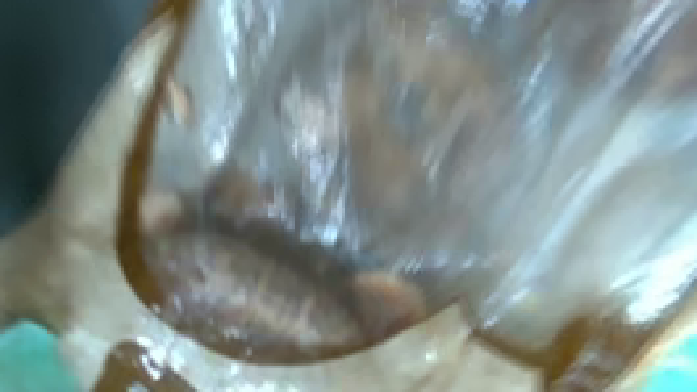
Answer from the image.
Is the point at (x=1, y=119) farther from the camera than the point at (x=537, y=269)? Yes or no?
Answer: Yes
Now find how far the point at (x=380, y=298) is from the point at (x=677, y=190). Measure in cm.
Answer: 5.7 centimeters
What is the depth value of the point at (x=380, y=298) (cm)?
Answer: 17.3 centimeters
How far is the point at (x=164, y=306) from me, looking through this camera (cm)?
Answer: 18.0 centimeters
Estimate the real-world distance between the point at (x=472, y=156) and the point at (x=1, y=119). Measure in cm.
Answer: 11.3 centimeters
